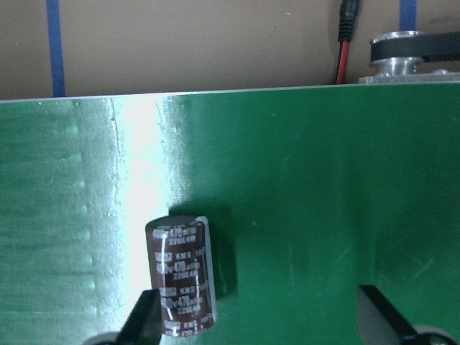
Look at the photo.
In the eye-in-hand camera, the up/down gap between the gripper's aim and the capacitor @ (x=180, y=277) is 0.4 in up.
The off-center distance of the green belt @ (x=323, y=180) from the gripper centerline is 1.3 in right.
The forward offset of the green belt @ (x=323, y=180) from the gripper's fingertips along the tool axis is 0.2 in.
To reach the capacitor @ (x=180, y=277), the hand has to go left.
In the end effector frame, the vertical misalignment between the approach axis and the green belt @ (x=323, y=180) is 2.2 in up.
